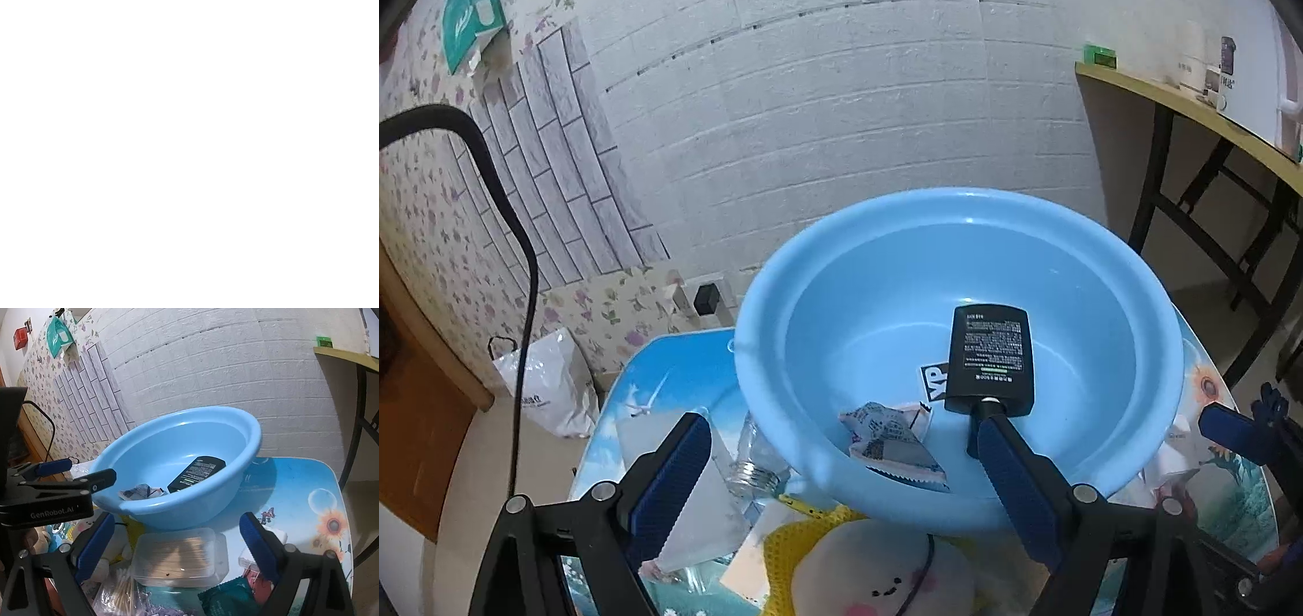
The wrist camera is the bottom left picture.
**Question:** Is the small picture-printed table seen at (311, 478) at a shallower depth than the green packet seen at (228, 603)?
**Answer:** no

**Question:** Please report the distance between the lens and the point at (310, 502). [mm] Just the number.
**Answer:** 179

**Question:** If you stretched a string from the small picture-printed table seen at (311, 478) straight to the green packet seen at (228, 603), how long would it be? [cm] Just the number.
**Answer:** 21.1

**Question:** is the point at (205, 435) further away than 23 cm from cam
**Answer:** yes

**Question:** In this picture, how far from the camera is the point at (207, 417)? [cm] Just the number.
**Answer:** 30.6

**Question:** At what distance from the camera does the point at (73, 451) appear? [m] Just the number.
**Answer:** 1.264

